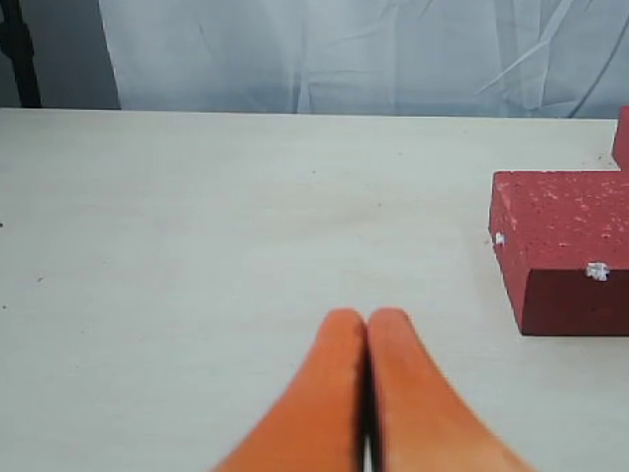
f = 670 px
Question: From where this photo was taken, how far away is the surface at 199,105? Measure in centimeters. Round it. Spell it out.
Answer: Seventy-seven centimetres.

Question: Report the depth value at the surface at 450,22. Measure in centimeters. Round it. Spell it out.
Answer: Sixty-seven centimetres.

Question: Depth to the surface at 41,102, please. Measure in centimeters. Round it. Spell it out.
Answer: Eighty centimetres.

